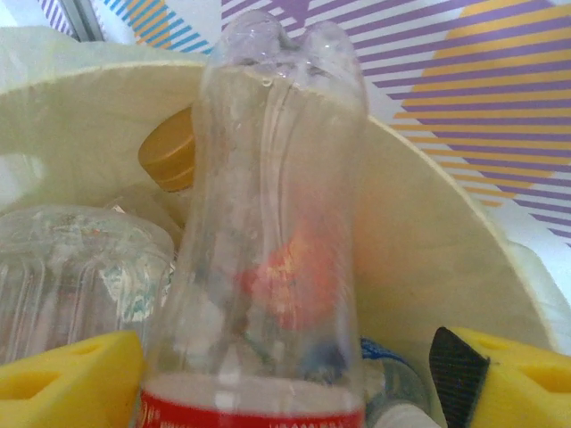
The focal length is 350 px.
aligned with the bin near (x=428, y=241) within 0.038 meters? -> No
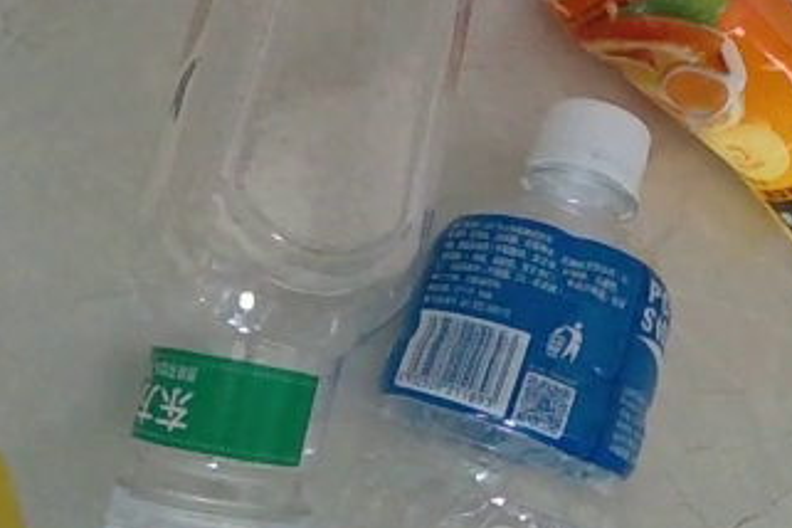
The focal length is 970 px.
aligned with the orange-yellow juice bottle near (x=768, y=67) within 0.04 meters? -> No
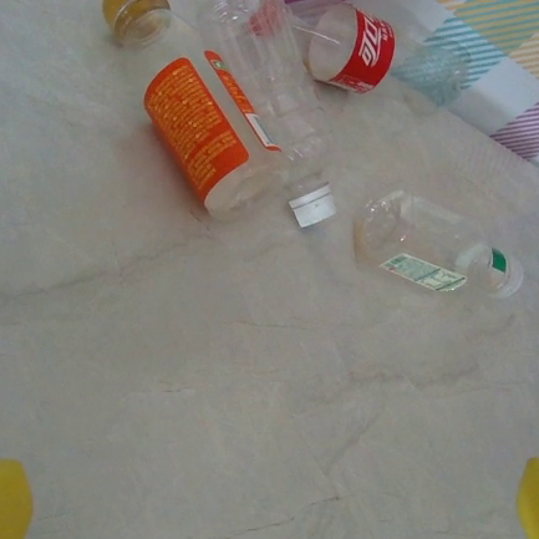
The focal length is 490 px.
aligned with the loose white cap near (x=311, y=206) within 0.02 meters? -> No
